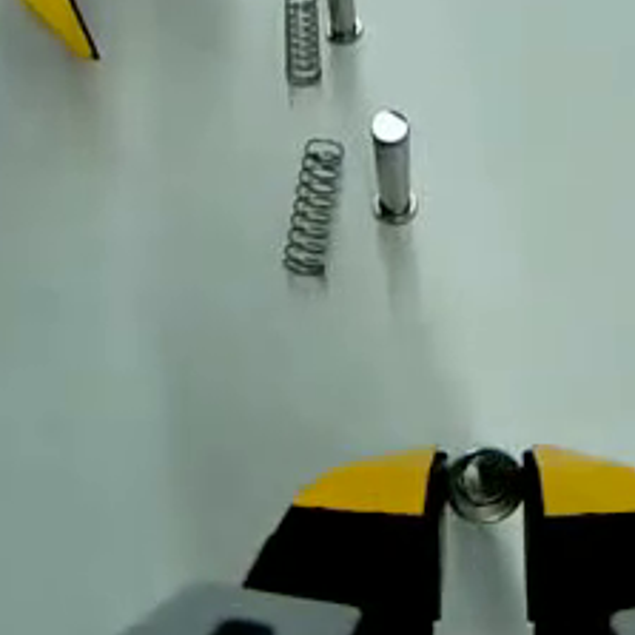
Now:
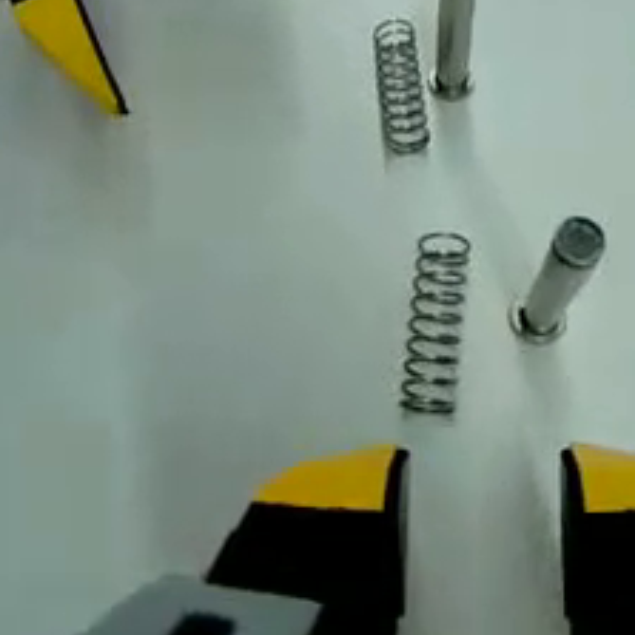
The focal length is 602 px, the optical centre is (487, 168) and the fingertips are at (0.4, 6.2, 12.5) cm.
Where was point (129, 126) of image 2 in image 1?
[101, 70]
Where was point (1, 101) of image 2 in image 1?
out of view
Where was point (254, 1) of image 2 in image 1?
out of view
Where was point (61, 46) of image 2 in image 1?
[53, 15]
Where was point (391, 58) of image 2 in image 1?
[296, 13]
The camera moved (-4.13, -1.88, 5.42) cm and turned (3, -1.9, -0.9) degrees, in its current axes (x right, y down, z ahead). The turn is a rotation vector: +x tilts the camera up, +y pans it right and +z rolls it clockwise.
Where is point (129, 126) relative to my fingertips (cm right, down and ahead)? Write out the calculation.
Match in image 1: (101, 70)
Lens distortion: too large to triangulate
Estimated depth ≈ 19.7 cm
Right of the camera ≈ -13.4 cm
Down from the camera ≈ -1.6 cm
From the fingertips = (right, down, depth) − fingertips = (-13.4, -1.6, 19.7) − (0.4, 6.2, 12.5) = (-13.8, -7.8, 7.2) cm
Would the fingertips close on that exact spot? no
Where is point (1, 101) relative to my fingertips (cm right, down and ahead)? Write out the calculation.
Match in image 1: out of view, so can't triangulate
Estimated depth ≈ 19.8 cm
Right of the camera ≈ -21.2 cm
Down from the camera ≈ -3.0 cm
From the fingertips = (right, down, depth) − fingertips = (-21.2, -3.0, 19.8) − (0.4, 6.2, 12.5) = (-21.6, -9.2, 7.3) cm
Would the fingertips close on that exact spot? no
